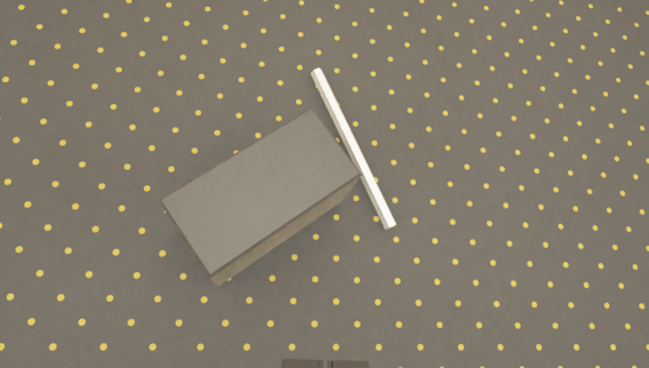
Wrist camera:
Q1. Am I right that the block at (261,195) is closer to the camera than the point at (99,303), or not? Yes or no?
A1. yes

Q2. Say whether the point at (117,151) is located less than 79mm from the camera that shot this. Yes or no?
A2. no

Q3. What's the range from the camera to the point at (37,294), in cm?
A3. Approximately 16.6cm.

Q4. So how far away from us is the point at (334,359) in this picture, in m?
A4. The camera is 0.175m from the point at (334,359).

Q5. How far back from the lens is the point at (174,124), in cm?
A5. The depth is 19.1cm.

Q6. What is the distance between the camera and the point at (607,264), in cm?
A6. The point at (607,264) sits about 20.3cm away.

